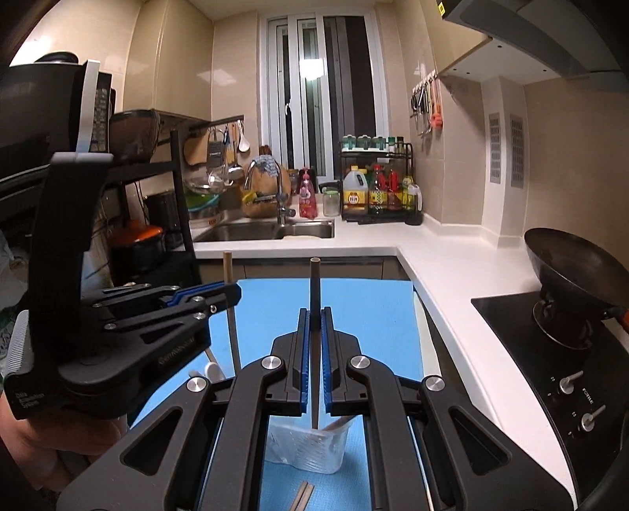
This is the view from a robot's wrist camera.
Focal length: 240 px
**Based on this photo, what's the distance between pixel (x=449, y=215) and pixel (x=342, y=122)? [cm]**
85.0

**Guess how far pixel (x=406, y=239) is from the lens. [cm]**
91.2

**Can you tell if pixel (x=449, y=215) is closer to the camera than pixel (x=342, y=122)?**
Yes.

